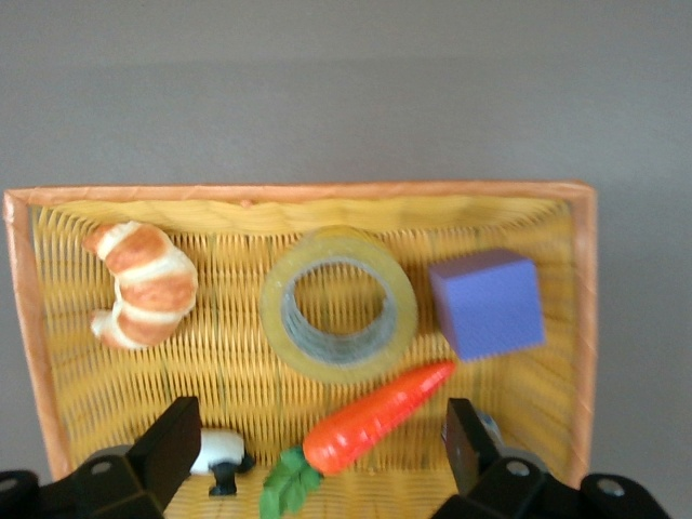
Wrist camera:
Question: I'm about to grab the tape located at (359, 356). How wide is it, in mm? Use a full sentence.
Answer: A grasp on the tape located at (359, 356) requires a jaw opening of about 108 millimetres.

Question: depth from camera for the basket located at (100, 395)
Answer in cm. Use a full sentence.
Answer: From the viewpoint of this photo, the basket located at (100, 395) is 34.0 centimetres away.

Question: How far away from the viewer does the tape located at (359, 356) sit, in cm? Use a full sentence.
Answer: The distance from the camera to the tape located at (359, 356) is 31.4 centimetres.

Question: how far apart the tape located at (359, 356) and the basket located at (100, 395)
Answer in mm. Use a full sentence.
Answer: Taking depth into account, the tape located at (359, 356) and the basket located at (100, 395) are 217 millimetres apart.

